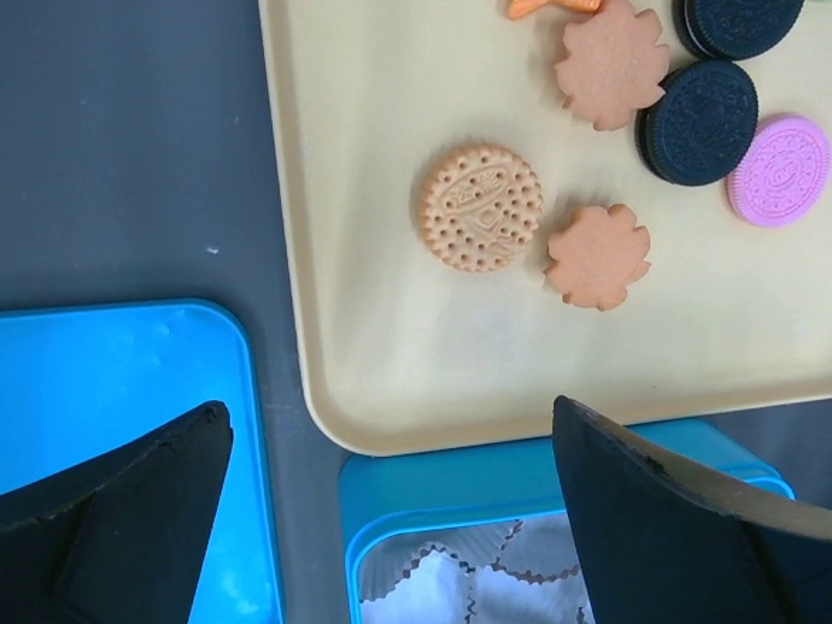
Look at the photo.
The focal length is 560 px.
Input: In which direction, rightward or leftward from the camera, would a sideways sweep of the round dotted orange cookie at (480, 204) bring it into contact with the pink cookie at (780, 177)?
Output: rightward
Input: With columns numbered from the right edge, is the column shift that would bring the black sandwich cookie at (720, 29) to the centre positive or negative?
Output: positive
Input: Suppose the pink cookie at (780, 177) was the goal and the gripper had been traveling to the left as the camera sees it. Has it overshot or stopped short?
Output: overshot
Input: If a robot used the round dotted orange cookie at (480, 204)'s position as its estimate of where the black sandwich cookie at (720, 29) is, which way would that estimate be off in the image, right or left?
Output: left
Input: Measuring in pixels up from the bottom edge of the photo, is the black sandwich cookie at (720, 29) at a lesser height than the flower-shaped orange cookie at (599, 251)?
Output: no
